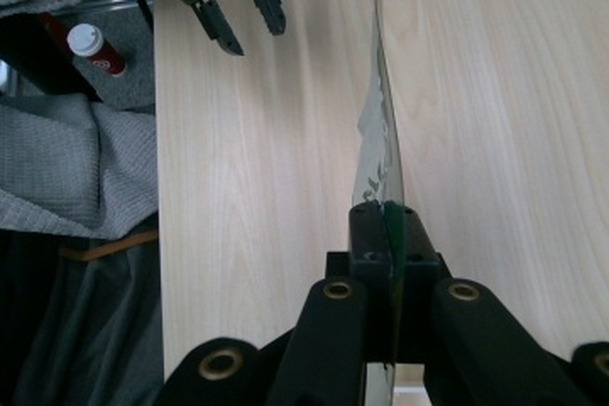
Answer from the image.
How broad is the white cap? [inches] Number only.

3.6

